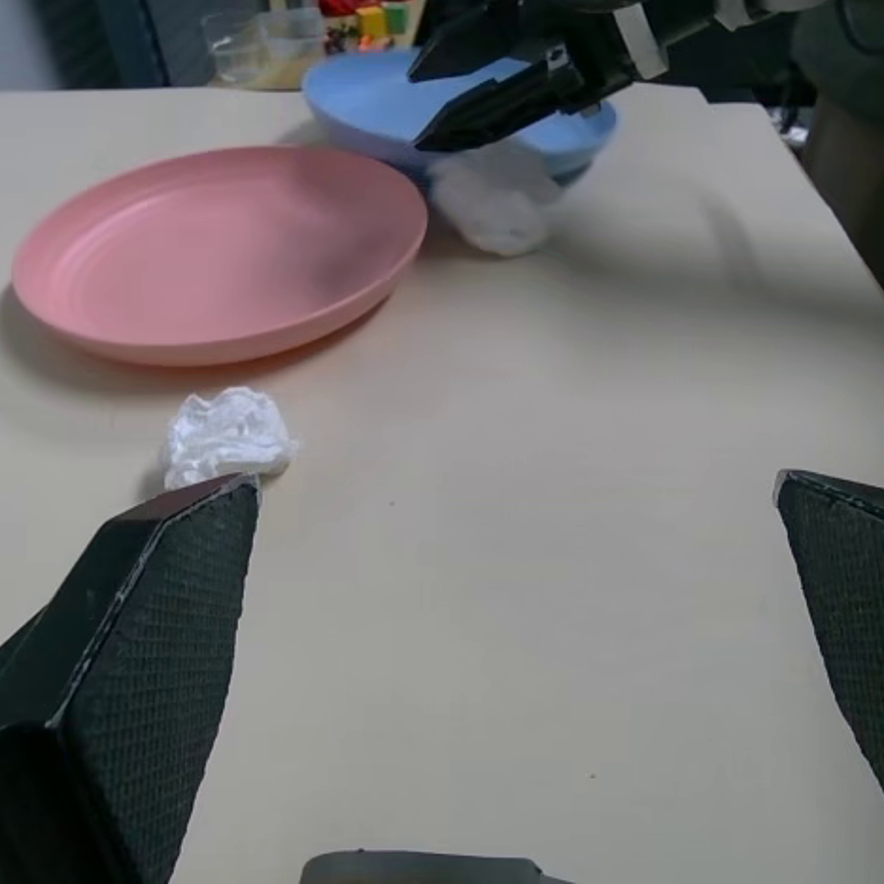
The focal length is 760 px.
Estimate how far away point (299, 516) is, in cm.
25.8
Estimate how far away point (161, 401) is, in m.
0.307
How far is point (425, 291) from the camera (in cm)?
36.3
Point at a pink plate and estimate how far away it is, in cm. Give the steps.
Position in the image: (220, 255)
Edge pixels: (16, 291), (426, 222)
Apparent size = sqrt((426 - 16)**2 + (291 - 222)**2) = 416 px
Actual size ~ 19.0 cm
Depth = focal length * actual size / apparent size = 760 * 19.0 / 416 = 34.7 cm
